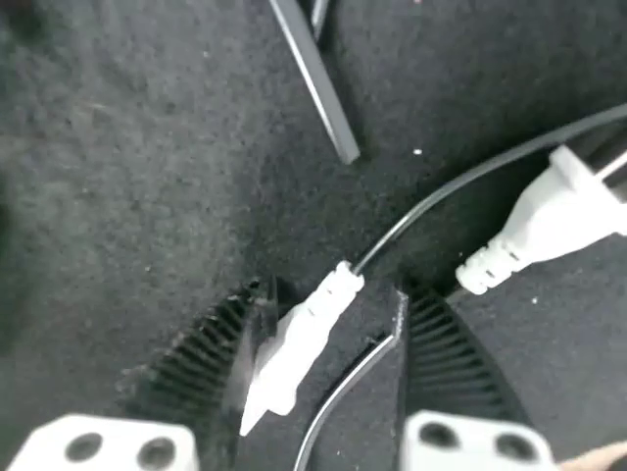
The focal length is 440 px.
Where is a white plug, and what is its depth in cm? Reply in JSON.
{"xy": [286, 357], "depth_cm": 12.2}
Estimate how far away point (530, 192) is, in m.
0.100
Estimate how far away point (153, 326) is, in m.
0.124
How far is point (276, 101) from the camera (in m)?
0.092
